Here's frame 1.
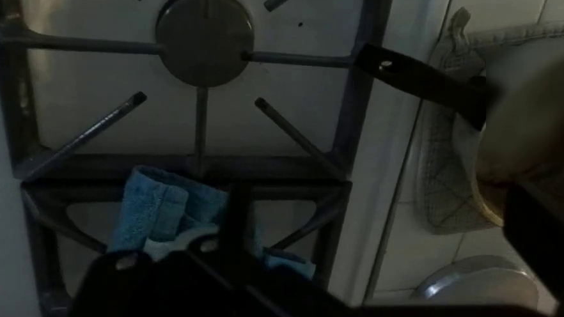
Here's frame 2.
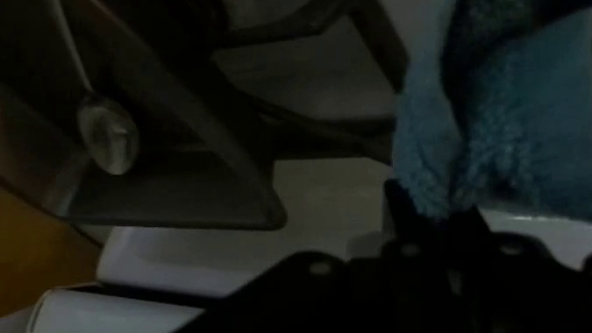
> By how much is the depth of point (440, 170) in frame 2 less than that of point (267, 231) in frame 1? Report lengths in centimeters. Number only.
28.8
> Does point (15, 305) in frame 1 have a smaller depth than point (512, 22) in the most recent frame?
Nope.
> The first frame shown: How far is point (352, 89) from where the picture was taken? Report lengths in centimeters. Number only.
36.8
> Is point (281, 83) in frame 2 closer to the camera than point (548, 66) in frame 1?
Nope.
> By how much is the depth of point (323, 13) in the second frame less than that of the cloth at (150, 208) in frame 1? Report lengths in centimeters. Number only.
6.7
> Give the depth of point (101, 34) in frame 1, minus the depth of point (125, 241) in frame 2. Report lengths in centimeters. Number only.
-21.5
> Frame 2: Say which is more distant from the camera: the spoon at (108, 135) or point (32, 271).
point (32, 271)
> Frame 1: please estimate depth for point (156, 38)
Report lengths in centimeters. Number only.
31.8
